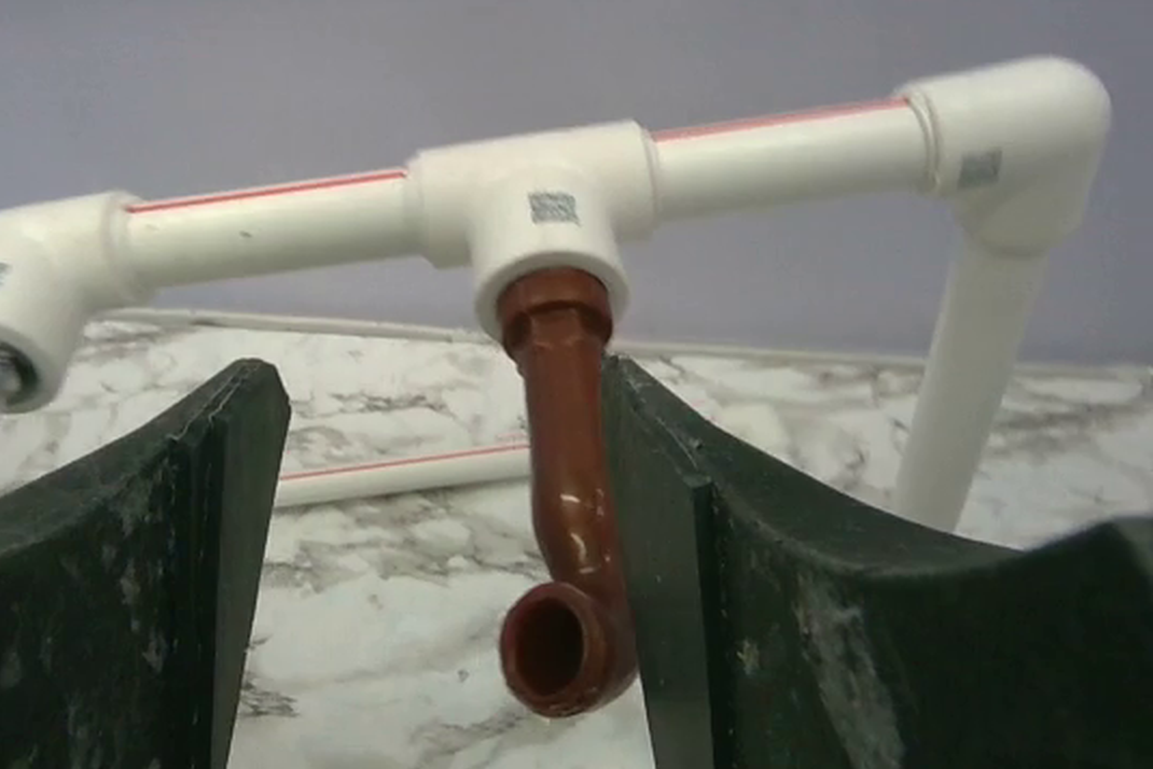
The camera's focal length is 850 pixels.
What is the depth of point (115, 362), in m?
0.79
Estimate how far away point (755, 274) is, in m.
0.65
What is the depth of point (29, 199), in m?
0.79
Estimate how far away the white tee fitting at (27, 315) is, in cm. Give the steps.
Real size ≈ 5.4 cm
Opposite edges: (9, 209), (42, 404)
Apparent size = sqrt((42 - 9)^2 + (404 - 209)^2) = 198 px
Depth = focal length * real size / apparent size = 850 * 5.4 / 198 = 23.2 cm
